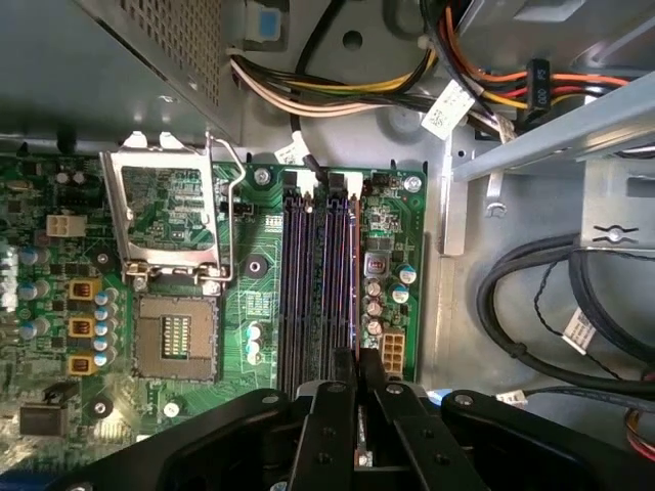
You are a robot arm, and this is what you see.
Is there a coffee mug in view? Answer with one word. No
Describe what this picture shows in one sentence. A black gripper reaches over a green circuit board inside an open metal computer case, with bundles of cables along the top and right.
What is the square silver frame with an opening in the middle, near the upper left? It is the raised metal load plate of a processor socket.
3.8 in: is the open processor socket seen at column 174, row 338 wider than that? True or false? False.
